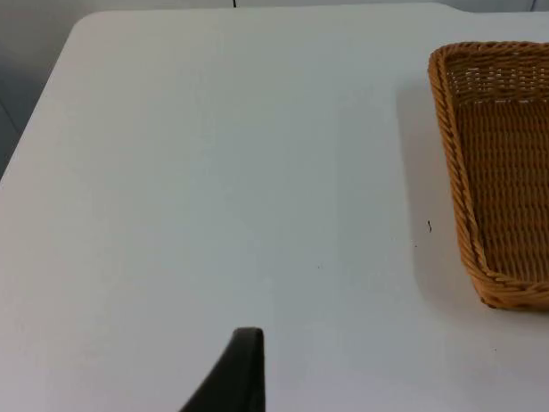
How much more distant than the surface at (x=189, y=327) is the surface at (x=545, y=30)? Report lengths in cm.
Roughly 24.6 centimeters.
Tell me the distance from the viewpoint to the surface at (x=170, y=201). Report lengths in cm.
Roughly 52.3 centimeters.
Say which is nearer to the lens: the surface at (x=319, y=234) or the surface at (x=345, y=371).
The surface at (x=345, y=371).
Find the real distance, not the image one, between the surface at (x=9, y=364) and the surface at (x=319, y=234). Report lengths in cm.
Roughly 26.9 centimeters.
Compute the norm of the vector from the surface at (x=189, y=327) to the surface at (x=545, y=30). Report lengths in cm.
Roughly 56.6 centimeters.
